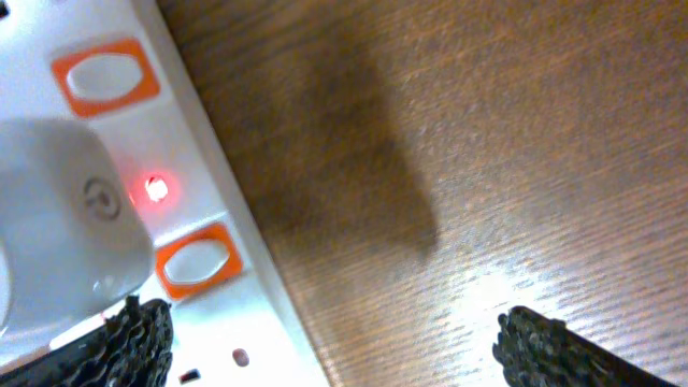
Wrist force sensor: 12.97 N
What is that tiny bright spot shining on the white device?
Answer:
It's a small red indicator light.
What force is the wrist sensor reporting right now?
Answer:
The wrist sensor is reporting 12.97 N.
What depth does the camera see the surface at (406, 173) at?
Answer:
11.9 centimetres
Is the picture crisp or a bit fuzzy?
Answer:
A bit fuzzy, with soft detail.
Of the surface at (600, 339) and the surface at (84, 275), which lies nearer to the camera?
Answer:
the surface at (84, 275)
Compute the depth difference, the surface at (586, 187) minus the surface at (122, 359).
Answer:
4.4 centimetres
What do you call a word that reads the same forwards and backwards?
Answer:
A word like that is called a palindrome.
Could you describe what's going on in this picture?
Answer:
A white device with orange-rimmed oval parts, a small glowing red light and a rounded grey piece sits at the left on a brown wood-grain surface. Two dark, textured gripper tips poke in along the bottom edge. A soft shadow falls across the wood near the middle.
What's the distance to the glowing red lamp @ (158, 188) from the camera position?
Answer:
9.4 centimetres
